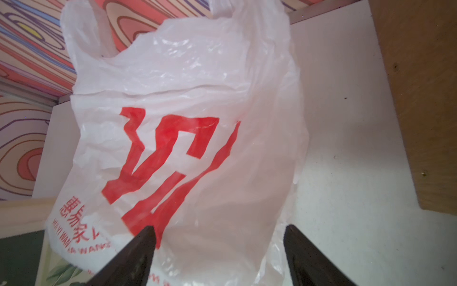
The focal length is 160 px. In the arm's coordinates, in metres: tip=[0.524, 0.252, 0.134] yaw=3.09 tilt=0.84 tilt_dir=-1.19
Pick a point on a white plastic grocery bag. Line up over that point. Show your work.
White plastic grocery bag: at (185, 124)
Going straight down, the gripper lands at: (257, 210)
Offset right in the picture ~ -0.082 m
Offset up in the picture ~ 0.105 m
Picture right, in the arm's axes = (cos(yaw), sin(yaw)) = (cos(3.09), sin(3.09)) = (-0.999, 0.052)
Picture up, in the arm's axes = (-sin(yaw), cos(yaw)) = (-0.052, -0.999)
Move = offset right * picture right + offset up * picture up = -0.082 * (-0.999, 0.052) + 0.105 * (-0.052, -0.999) = (0.076, -0.109) m
New position = tip + move = (0.524, 0.252) + (0.076, -0.109) = (0.600, 0.143) m
Distance to move = sqrt(0.076**2 + (-0.109)**2) = 0.133 m
Lined up before moving (within 0.02 m)? 0.133 >= 0.02, so no
